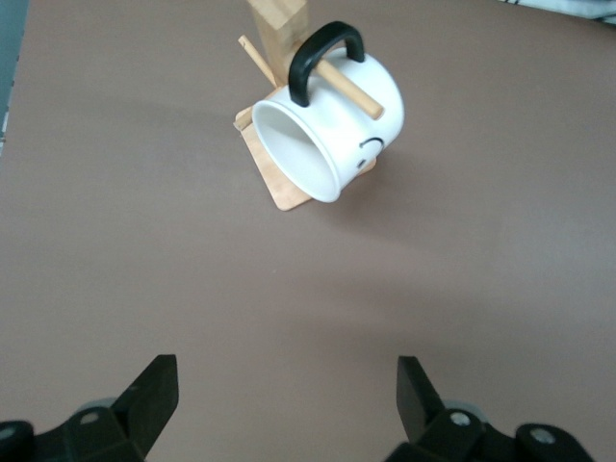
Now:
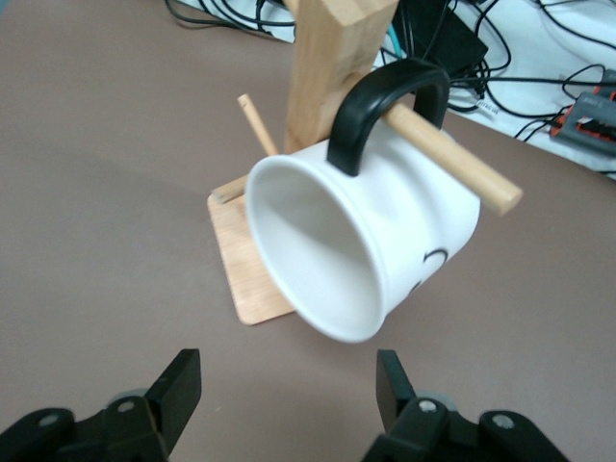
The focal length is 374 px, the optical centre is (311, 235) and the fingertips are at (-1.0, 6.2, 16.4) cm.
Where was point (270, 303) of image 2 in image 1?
[298, 192]
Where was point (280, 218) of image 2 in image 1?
[280, 133]
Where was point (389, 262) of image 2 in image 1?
[335, 154]
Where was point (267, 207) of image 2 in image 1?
[269, 128]
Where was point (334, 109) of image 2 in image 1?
[288, 65]
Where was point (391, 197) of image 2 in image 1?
[332, 114]
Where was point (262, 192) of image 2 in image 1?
[263, 120]
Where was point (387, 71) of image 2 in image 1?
[314, 38]
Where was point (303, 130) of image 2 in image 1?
[279, 73]
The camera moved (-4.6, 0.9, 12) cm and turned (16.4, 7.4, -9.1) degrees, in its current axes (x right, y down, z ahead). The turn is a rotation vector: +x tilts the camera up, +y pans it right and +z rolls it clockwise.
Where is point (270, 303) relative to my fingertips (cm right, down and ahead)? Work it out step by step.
Same point in image 1: (298, 192)
Lens distortion: small
Without the rotation = (298, 192) rotated by (-16.4, -7.4, 9.1) degrees = (247, 294)
Shift in x = 247 - 270 = -23 px
Pixels from centre = 247 - 311 = -64 px
Depth = (focal length * move right - pixels from centre * move ahead) / shift = (374 * (-4.6) - (-64) * 12) / (-23) = (-1720.4 - (-768)) / (-23) = -952.4 / (-23) = 41.4 cm
Right of the camera: about -4.4 cm
Down from the camera: about 7.6 cm
Offset = (right, down, depth) - fingertips = (-4.4, 7.6, 41.4) - (-1.0, 6.2, 16.4) = (-3.4, 1.4, 25.0) cm
Between the fingers? no
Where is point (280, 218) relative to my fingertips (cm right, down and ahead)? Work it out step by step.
Same point in image 1: (280, 133)
Lens distortion: small
Without the rotation = (280, 133) rotated by (-16.4, -7.4, 9.1) degrees = (240, 234)
Shift in x = 240 - 280 = -40 px
Pixels from centre = 240 - 311 = -71 px
Depth = (focal length * move right - pixels from centre * move ahead) / shift = (374 * (-4.6) - (-71) * 12) / (-40) = (-1720.4 - (-852)) / (-40) = -868.4 / (-40) = 21.7 cm
Right of the camera = (x - centre x) * depth / focal length = (280 - 311) * 21.7 / 374 = -1.8 cm
Down from the camera = (y - centre y) * depth / focal length = (218 - 235) * 21.7 / 374 = -1.0 cm
Offset = (right, down, depth) - fingertips = (-1.8, -1.0, 21.7) - (-1.0, 6.2, 16.4) = (-0.8, -7.2, 5.3) cm
Between the fingers? no
